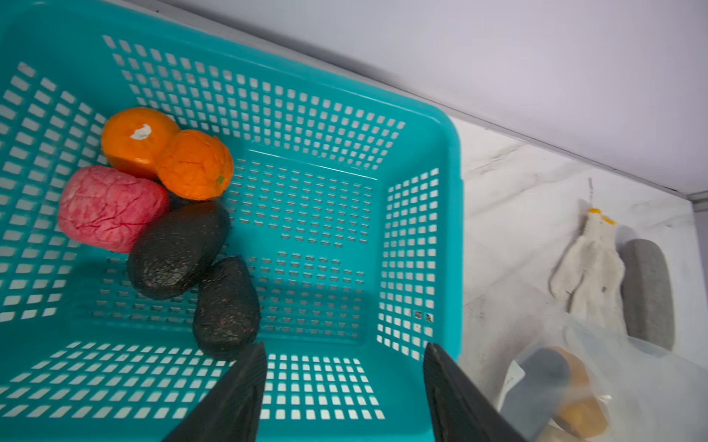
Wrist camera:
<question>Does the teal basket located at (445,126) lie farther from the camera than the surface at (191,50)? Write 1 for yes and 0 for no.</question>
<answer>1</answer>
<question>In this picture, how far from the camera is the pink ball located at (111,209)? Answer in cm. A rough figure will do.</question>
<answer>It's about 19 centimeters away.</answer>
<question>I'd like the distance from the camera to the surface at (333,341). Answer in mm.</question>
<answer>The depth is 271 millimeters.</answer>
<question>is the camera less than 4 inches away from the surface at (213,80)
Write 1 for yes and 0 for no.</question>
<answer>0</answer>
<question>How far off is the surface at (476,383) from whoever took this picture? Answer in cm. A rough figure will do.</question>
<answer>The depth is 31 centimeters.</answer>
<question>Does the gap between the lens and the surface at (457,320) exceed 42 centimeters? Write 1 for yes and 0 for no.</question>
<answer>0</answer>
